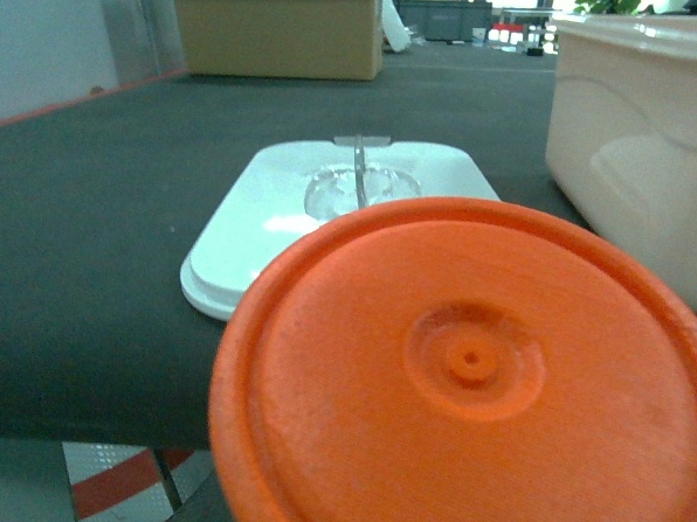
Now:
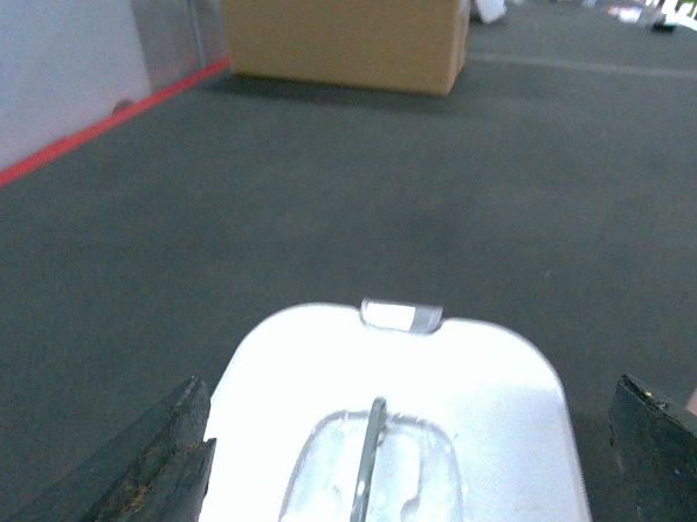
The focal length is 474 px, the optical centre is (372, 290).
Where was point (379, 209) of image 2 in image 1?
[333, 121]
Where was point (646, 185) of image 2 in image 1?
[525, 109]
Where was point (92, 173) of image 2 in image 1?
[91, 115]
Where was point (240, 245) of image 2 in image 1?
[232, 136]
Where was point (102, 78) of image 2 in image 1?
[81, 64]
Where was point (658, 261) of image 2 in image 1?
[535, 130]
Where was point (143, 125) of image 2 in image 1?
[122, 97]
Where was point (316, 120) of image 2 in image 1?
[269, 92]
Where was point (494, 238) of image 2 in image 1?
[420, 127]
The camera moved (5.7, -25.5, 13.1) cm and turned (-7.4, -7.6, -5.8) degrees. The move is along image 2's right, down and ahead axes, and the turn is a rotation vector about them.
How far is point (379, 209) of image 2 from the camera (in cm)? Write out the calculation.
Same point in image 1: (333, 121)
Lens distortion: small
Corrected for the turn = (333, 121) rotated by (7.4, 7.6, 5.8) degrees = (417, 48)
Disparity in y = 48 - 209 = -161 px
Pixels from centre = 48 - 290 = -242 px
Depth = (focal length · move down - pixels from centre · move ahead) / disparity = (474 · (-25.5) - (-242) · 13.1) / (-161) = (-12087 - (-3170.2)) / (-161) = -8916.8 / (-161) = 55.4 cm
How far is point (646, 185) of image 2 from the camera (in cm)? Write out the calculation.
Same point in image 1: (525, 109)
Lens distortion: small
Corrected for the turn = (525, 109) rotated by (7.4, 7.6, 5.8) degrees = (634, 44)
Disparity in y = 44 - 185 = -141 px
Pixels from centre = 44 - 290 = -246 px
Depth = (focal length · move down - pixels from centre · move ahead) / disparity = (474 · (-25.5) - (-246) · 13.1) / (-141) = (-12087 - (-3222.6)) / (-141) = -8864.4 / (-141) = 62.9 cm
